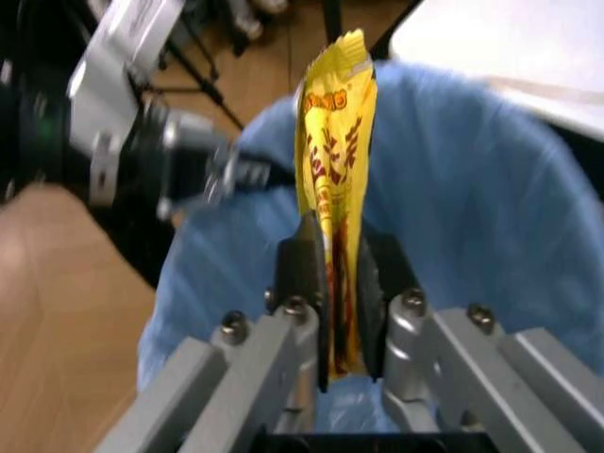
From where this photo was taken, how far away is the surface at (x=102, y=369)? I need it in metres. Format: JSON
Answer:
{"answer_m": 1.224}
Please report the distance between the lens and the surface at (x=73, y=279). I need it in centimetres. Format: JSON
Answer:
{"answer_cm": 141.6}
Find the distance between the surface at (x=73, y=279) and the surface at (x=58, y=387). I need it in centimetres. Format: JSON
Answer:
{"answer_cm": 38.1}
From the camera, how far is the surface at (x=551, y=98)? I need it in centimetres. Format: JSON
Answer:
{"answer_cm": 19.0}
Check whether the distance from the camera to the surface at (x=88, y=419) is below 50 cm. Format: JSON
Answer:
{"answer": false}
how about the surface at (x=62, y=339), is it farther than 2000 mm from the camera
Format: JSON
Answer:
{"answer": false}
